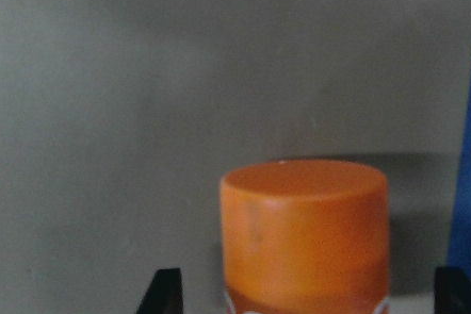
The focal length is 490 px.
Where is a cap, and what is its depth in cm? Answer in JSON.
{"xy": [306, 236], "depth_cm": 11.9}
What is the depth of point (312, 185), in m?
0.13
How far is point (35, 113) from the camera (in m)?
0.15
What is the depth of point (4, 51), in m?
0.15
